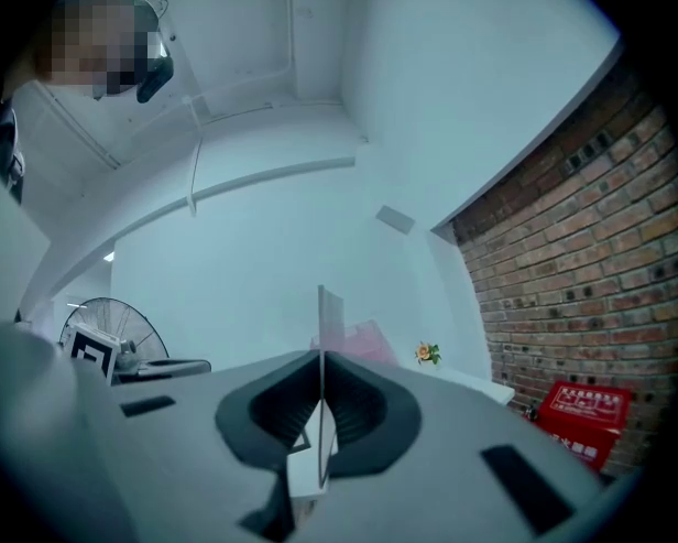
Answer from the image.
Work out whether pixel <189, 370> or pixel <242, 247> is the more distant one.
Answer: Pixel <242, 247>
What's the range from the camera to pixel <261, 313>?
Answer: 805 mm
Does pixel <283, 184> appear deeper in the image than pixel <474, 338>?
Answer: Yes
